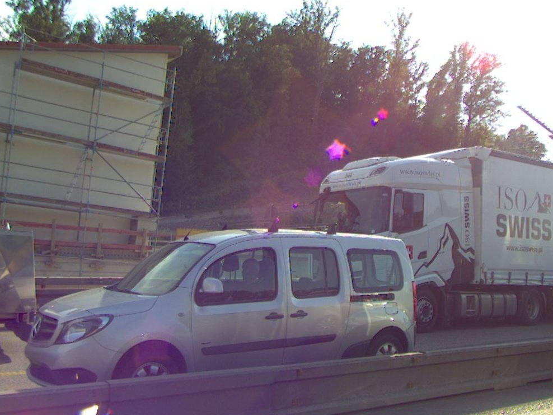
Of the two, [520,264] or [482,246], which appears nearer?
[482,246]

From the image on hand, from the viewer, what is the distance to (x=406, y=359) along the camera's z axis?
19.2ft

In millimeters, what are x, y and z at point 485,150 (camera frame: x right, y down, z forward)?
(4803, -1220, 13272)

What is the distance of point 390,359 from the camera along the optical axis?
5719 millimetres

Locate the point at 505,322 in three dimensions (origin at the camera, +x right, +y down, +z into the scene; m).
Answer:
(5.43, 2.65, 13.35)

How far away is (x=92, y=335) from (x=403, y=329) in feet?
12.9

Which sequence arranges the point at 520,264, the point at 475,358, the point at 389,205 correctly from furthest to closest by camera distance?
the point at 520,264
the point at 389,205
the point at 475,358

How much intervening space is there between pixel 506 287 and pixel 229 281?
10.4 metres

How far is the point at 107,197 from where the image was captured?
1933 cm

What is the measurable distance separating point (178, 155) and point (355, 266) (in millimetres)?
74547

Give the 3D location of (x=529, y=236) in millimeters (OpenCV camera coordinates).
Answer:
(6302, 733, 14257)

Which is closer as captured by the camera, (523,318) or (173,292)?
(173,292)

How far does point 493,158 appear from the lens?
1345 centimetres

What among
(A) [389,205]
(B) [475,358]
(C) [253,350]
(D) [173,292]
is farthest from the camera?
(A) [389,205]

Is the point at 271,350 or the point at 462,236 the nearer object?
the point at 271,350

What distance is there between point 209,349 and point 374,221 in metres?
6.70

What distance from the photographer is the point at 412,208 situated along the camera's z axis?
12.1 m

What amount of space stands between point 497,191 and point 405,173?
305 centimetres

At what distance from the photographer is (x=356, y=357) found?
550 cm

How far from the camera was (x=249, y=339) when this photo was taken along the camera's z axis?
18.6 feet

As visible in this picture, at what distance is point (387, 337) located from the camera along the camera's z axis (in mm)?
6762

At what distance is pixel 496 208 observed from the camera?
1346 cm

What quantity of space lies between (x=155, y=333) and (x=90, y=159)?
15273 millimetres
